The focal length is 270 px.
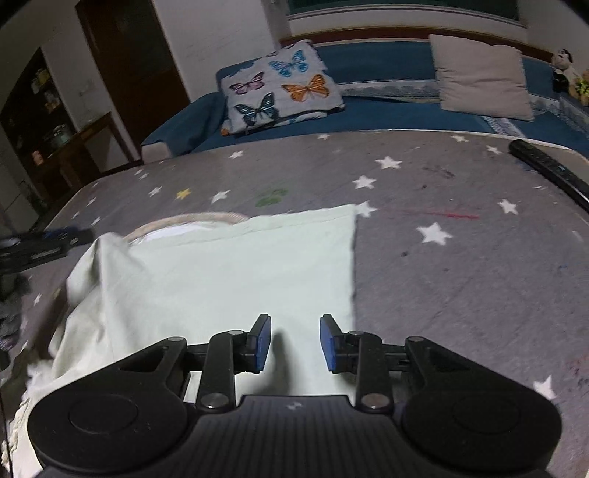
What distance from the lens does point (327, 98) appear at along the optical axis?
126.2 cm

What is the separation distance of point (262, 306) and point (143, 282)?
0.468ft

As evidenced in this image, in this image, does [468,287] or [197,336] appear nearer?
[468,287]

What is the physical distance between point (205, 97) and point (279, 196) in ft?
5.450

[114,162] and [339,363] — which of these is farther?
[114,162]

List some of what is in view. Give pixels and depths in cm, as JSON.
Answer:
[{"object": "grey star-print table cover", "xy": [460, 279], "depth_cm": 17.8}, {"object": "plain beige cushion", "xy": [482, 77], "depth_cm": 97.3}, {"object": "white butterfly-print cushion", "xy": [280, 86], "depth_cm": 126.0}]

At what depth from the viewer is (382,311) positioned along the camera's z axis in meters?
0.179

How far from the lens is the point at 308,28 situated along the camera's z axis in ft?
5.420

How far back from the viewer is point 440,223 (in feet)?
0.719

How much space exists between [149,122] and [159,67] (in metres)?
0.563

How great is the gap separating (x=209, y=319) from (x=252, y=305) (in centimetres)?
3.7

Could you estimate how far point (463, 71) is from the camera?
100.9cm

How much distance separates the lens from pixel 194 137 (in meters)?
1.394

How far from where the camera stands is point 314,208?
0.270 m

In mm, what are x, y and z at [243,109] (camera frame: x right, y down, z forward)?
(-270, -773, 1293)

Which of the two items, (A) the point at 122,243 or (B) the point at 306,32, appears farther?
(B) the point at 306,32

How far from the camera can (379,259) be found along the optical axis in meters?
0.211

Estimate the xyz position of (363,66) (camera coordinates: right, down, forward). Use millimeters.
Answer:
(401, -1095, 1280)
